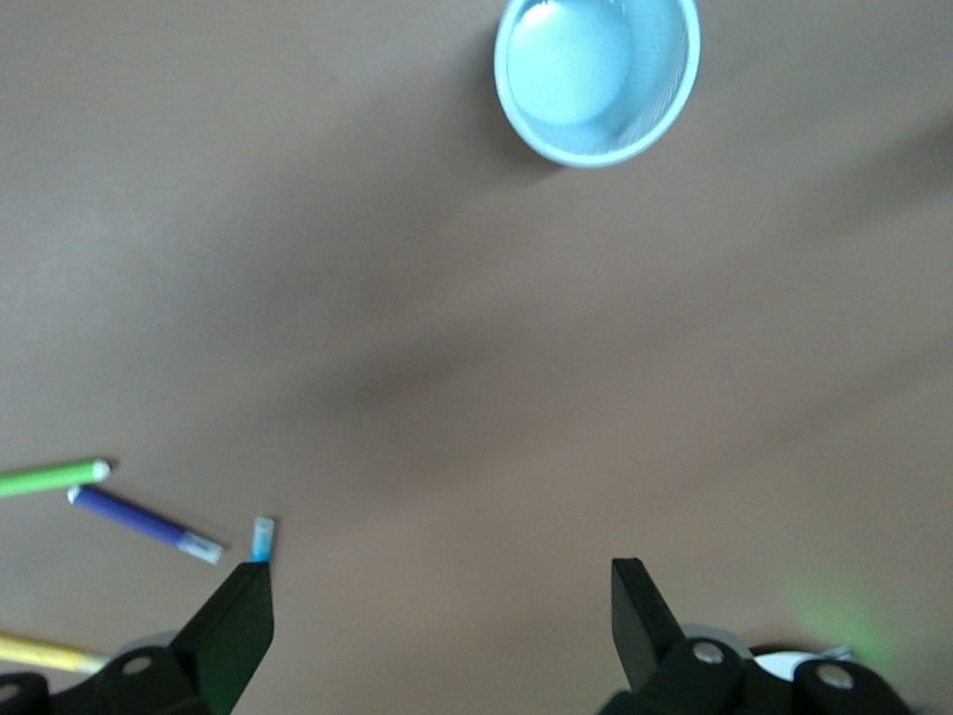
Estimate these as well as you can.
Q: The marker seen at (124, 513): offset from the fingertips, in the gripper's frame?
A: Shift 29.0 cm to the left, 10.8 cm down and 31.6 cm forward.
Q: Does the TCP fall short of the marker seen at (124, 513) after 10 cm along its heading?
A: Yes
